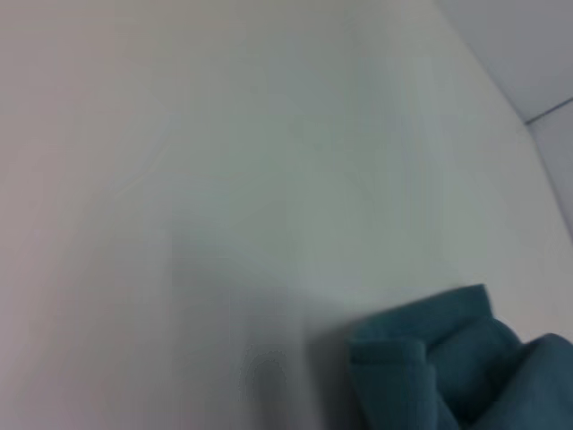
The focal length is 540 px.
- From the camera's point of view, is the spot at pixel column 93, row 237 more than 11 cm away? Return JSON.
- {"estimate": true}
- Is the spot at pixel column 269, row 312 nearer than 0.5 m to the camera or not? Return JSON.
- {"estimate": true}
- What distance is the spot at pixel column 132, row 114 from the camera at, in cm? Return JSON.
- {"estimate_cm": 21.9}
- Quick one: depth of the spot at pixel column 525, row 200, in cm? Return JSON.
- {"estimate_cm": 74.5}
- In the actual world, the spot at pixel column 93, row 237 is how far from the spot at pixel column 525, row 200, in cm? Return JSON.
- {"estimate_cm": 69.0}
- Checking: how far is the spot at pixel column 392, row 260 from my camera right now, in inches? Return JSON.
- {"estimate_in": 13.6}
